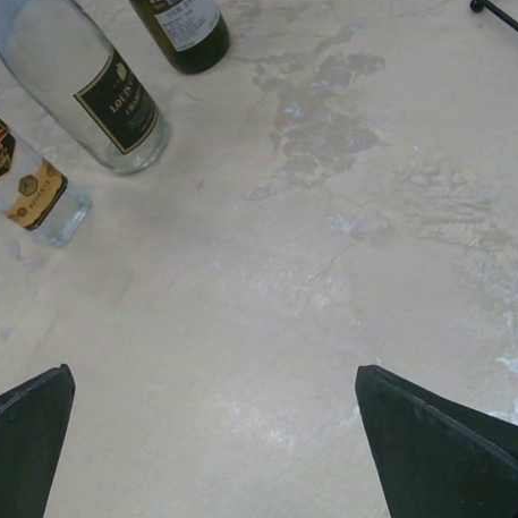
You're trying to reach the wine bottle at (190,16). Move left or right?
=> I'm going with left.
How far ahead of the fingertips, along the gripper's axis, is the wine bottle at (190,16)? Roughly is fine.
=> Approx. 410 millimetres.
